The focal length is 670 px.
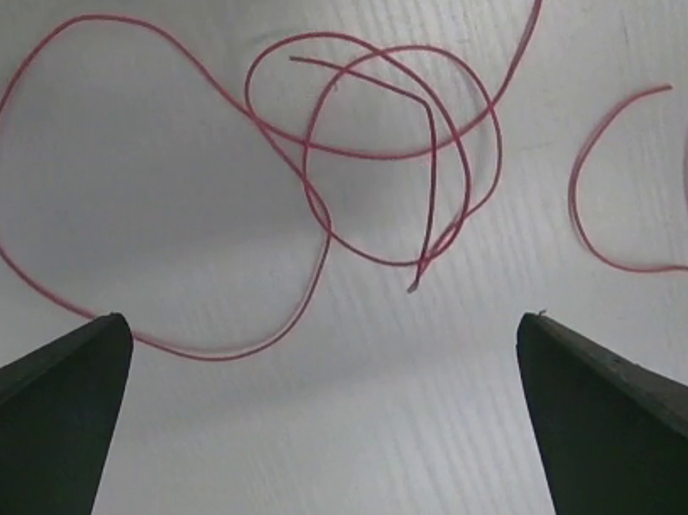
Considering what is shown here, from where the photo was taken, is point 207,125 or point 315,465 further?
point 315,465

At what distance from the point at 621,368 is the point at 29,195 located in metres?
0.17

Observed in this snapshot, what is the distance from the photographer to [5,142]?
0.618 feet

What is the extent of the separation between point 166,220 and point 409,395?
10.2cm

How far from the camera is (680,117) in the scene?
0.689ft

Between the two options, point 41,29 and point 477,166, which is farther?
point 477,166

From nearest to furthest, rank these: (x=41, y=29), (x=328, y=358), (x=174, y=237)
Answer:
(x=41, y=29), (x=174, y=237), (x=328, y=358)

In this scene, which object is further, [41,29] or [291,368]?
[291,368]

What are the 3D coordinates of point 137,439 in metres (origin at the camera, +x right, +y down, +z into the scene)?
(-0.071, 0.063, 0.226)

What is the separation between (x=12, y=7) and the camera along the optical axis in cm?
17.7

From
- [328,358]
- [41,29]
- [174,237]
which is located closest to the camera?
[41,29]

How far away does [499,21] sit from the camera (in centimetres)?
19.4

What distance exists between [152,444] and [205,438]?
1.8cm

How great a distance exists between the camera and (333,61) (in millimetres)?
192

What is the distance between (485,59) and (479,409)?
12.0cm

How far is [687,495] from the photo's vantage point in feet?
0.27

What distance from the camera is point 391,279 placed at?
217 millimetres

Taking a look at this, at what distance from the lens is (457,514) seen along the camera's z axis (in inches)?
9.95

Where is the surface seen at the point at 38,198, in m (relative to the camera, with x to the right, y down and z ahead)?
(-0.091, -0.018, 0.195)

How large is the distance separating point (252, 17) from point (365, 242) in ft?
0.25

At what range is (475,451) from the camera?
24.4cm

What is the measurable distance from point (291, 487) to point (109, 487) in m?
0.06

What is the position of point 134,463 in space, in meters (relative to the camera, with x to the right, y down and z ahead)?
(-0.073, 0.072, 0.229)
